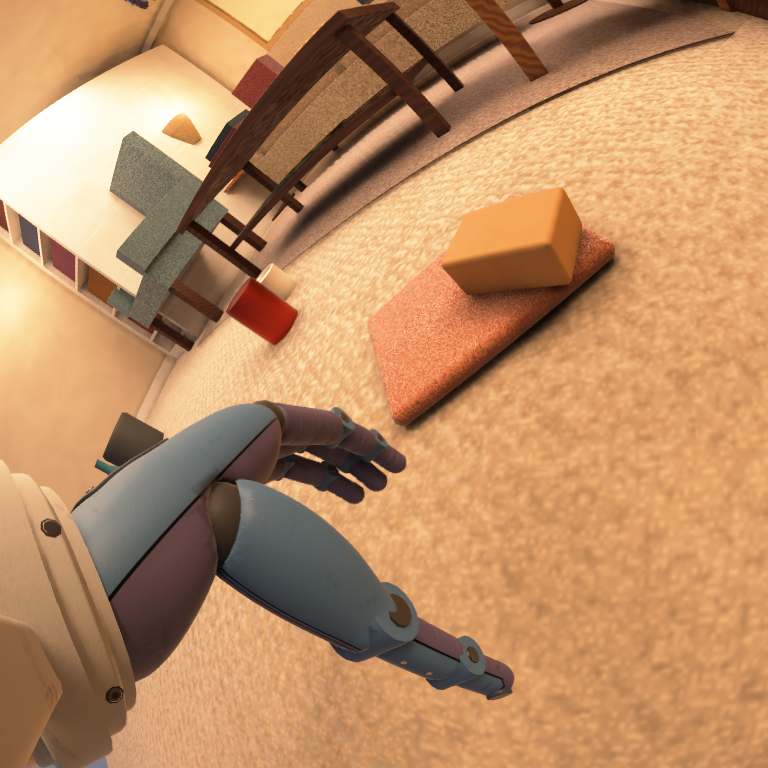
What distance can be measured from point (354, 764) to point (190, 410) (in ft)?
4.42

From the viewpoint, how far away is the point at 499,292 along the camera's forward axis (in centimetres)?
36.4

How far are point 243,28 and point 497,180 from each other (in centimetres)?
360.4

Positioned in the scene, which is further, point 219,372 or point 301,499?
point 219,372

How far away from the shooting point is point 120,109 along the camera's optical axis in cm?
188.3

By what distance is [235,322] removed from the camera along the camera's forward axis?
4.887 feet

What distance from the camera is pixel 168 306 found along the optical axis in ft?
7.13

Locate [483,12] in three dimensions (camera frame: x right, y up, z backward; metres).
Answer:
(0.247, 0.922, -0.549)

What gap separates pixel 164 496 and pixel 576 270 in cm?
35.7

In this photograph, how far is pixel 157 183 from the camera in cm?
180.0

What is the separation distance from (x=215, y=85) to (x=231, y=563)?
4.30m

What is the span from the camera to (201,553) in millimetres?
65

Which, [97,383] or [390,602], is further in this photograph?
[97,383]

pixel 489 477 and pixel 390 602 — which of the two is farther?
pixel 489 477

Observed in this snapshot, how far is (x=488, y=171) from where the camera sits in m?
0.58

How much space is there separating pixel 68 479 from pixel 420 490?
9.853 feet

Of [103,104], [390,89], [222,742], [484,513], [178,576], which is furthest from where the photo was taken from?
[103,104]

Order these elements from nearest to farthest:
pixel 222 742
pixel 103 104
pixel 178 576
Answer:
pixel 178 576
pixel 222 742
pixel 103 104

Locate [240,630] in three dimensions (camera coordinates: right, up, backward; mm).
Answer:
(-204, -350, -412)

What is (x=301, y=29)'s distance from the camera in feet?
5.96

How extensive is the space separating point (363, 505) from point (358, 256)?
0.59 metres

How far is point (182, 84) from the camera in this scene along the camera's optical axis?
230.4 centimetres

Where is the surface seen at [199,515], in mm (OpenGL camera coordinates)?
(-40, -29, -69)
